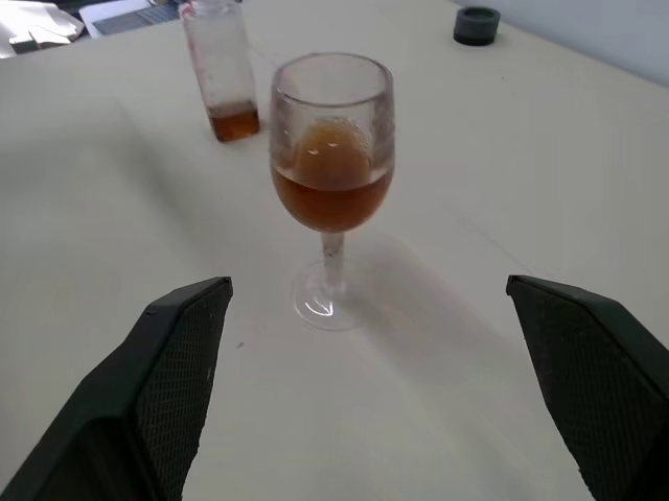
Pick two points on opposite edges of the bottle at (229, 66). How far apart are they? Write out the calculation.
Real size: about 5.7 cm
Endpoints: (196, 74), (250, 62)
Size in the image = sqrt((250 - 196)^2 + (74 - 62)^2) = 55 px
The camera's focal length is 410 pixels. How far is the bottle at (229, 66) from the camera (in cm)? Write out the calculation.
Distance from the camera = focal length * real size / size in the image = 410 * 5.7 / 55 = 42.5 cm
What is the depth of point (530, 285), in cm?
9.4
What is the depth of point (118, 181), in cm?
43.1
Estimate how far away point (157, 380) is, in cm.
6.2
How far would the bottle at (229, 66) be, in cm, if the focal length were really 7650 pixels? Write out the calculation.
Distance from the camera = focal length * real size / size in the image = 7650 * 5.7 / 55 = 792.8 cm
